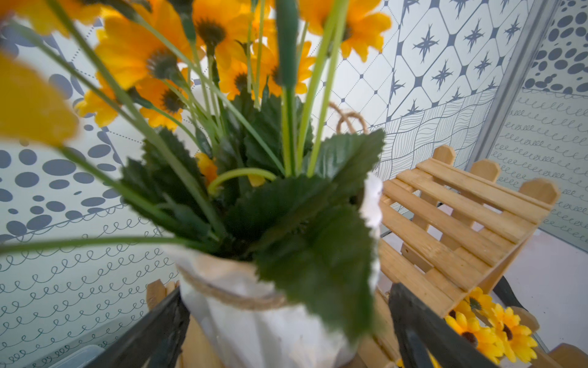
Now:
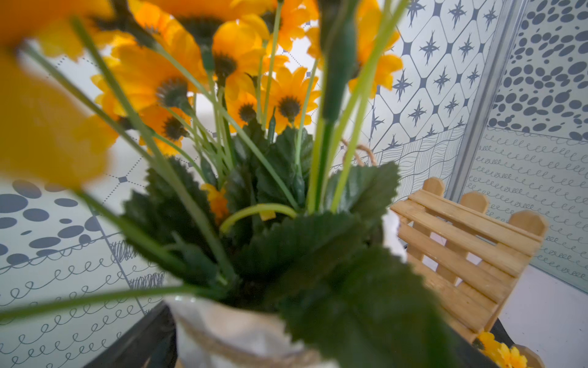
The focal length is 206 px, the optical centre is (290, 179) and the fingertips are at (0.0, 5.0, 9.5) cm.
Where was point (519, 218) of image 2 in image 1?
[530, 186]
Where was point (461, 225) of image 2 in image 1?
[468, 194]
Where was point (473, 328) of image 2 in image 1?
[463, 287]
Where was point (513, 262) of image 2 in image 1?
[515, 229]
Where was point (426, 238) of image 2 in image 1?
[431, 207]
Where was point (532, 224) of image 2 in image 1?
[543, 192]
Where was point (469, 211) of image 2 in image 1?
[477, 179]
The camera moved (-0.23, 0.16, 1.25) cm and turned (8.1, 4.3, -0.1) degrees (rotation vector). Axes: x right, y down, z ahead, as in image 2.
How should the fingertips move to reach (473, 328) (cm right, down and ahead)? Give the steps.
In image 1: (463, 287)
Lens distortion: small
Without the rotation = (463, 287) rotated by (-8.1, -4.3, 0.1) degrees = (451, 319)
Parallax in x = 451 - 473 = -22 px
Pixels from centre = 451 - 290 = 161 px
Depth = (focal length · move right - pixels from centre · move ahead) / parallax = (206 · (-0.23) - 161 · 1.25) / (-22) = (-47.38 - 201.25) / (-22) = -248.63 / (-22) = 11.3 cm
Right of the camera ≈ 10.1 cm
Down from the camera ≈ 7.7 cm
From the fingertips = (right, down, depth) - fingertips = (10.1, 7.7, 11.3) - (0.0, 5.0, 9.5) = (10.1, 2.7, 1.8) cm
Between the fingers? no
